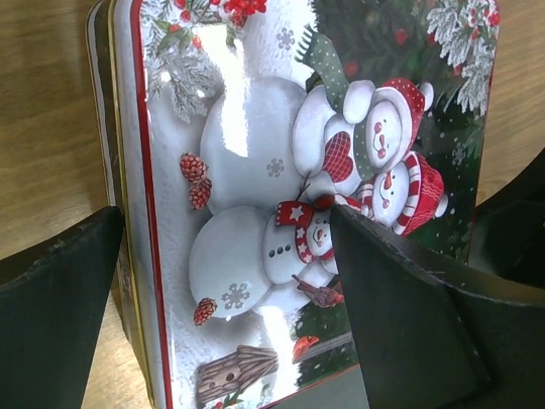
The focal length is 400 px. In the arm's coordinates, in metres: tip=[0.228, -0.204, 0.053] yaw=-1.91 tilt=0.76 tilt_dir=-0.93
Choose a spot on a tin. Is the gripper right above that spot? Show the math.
Tin: at (264, 98)
Going straight down, the gripper lands at: (224, 216)
Error right in the image ≈ 0.015 m
Error up in the image ≈ 0.045 m
Image right, in the arm's axes = (cos(yaw), sin(yaw)) = (cos(-1.91), sin(-1.91)) = (-0.333, -0.943)
Image up, in the arm's axes = (-sin(yaw), cos(yaw)) = (0.943, -0.333)
Move = error right × image right + error up × image up = 0.015 × (-0.333, -0.943) + 0.045 × (0.943, -0.333) = (0.037, -0.029) m
New position = tip + move = (0.228, -0.204) + (0.037, -0.029) = (0.265, -0.233) m
Length of the move = √(0.037² + (-0.029)²) = 0.047 m
Lined up (within 0.02 m)? 0.047 ≥ 0.02, so no
